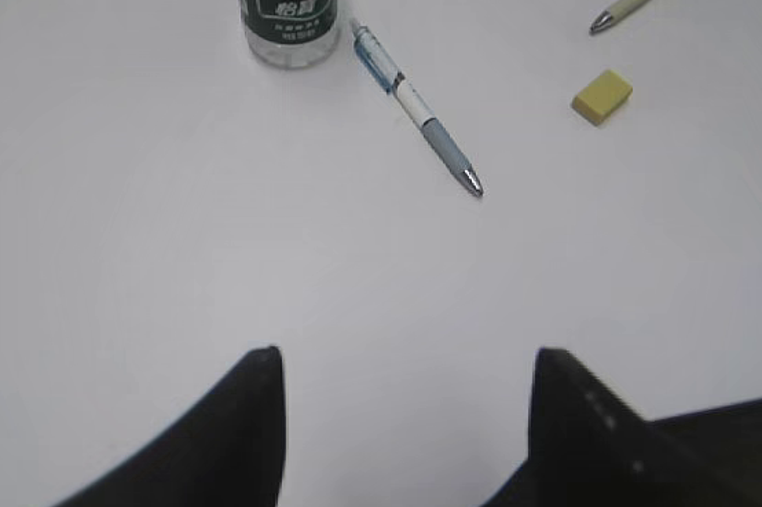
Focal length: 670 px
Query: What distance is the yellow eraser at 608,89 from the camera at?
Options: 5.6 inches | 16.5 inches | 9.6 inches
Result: 16.5 inches
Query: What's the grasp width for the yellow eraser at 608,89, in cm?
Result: 2.2 centimetres
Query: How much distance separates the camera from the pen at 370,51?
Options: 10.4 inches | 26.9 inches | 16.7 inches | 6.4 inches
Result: 16.7 inches
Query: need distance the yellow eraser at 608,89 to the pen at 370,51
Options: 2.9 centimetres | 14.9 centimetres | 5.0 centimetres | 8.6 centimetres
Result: 14.9 centimetres
